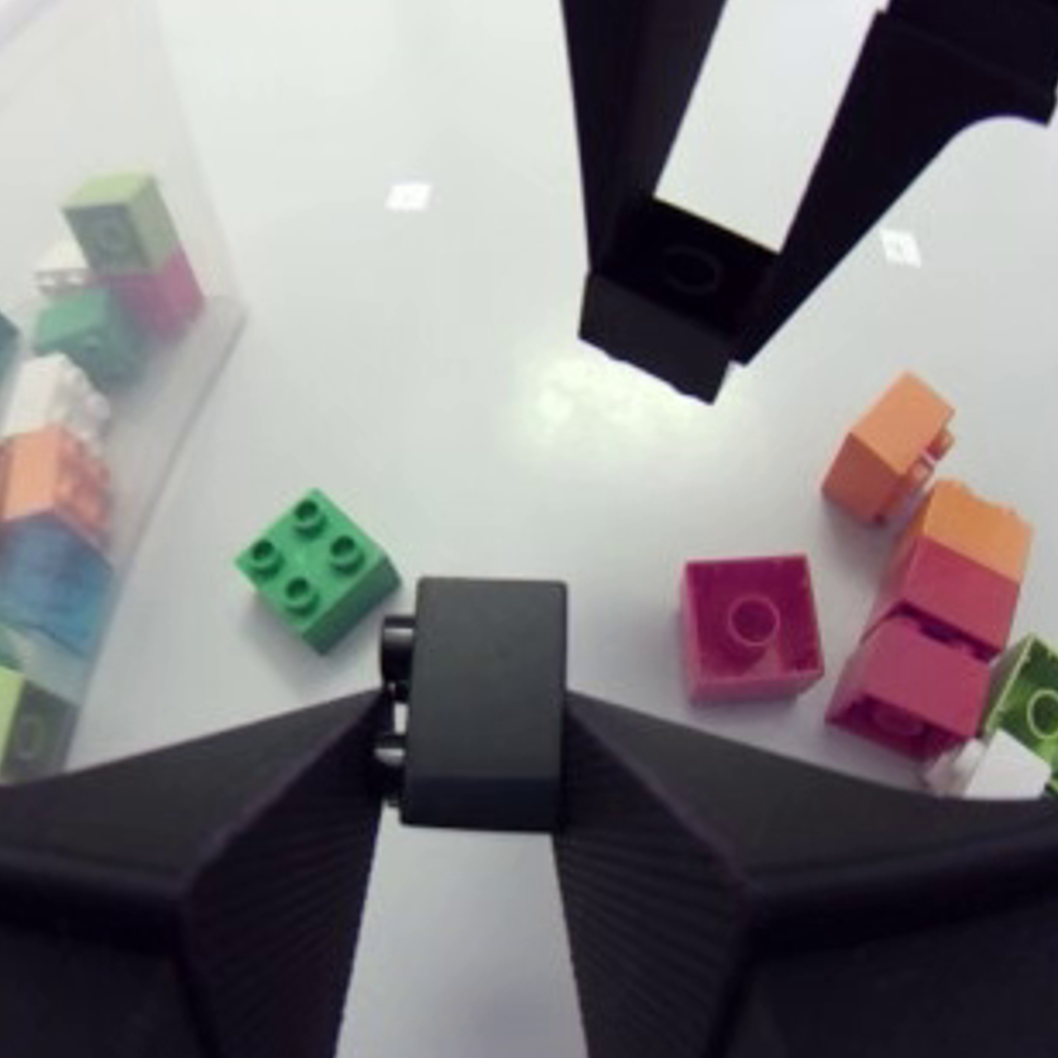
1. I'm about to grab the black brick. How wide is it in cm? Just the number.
2.0
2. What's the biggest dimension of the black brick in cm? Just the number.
3.4
